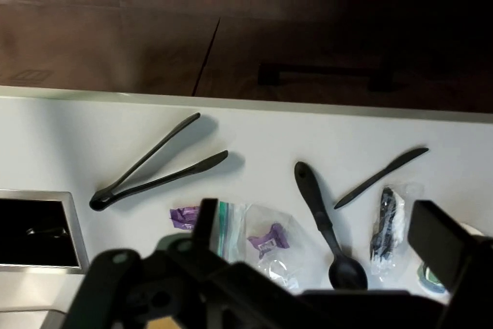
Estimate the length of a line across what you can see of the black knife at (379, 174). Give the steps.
True size: about 14.6 cm
Endpoints: (337, 203), (422, 147)
Size in the image = sqrt((422 - 337)^2 + (203 - 147)^2) = 102 px
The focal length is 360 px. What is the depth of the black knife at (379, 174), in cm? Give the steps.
Distance = focal length * true size / size in the image = 360 * 14.6 / 102 = 51.5 cm
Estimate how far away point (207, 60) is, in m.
0.661
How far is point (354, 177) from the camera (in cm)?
54.0
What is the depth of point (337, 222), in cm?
59.0
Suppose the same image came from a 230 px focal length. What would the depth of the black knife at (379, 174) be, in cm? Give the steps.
Distance = focal length * true size / size in the image = 230 * 14.6 / 102 = 32.9 cm
